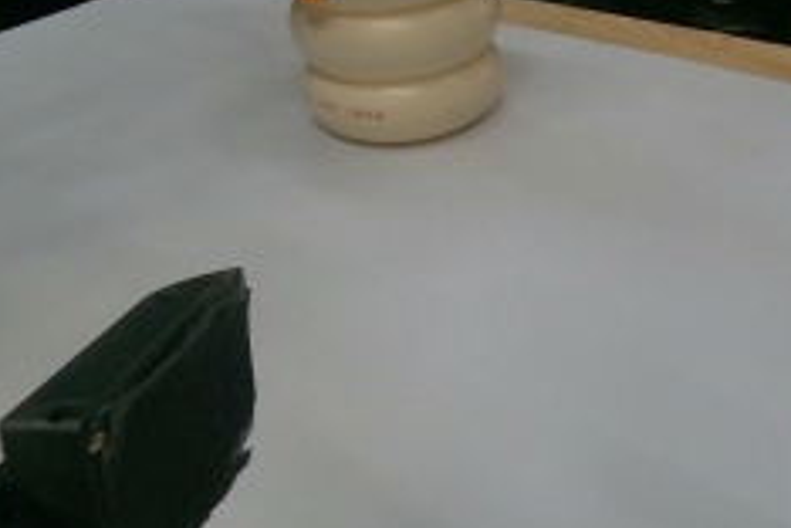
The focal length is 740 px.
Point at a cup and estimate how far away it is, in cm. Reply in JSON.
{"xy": [393, 11], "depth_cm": 31.6}
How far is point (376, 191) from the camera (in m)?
0.33
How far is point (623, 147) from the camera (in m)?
0.34
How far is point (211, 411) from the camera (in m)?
0.08
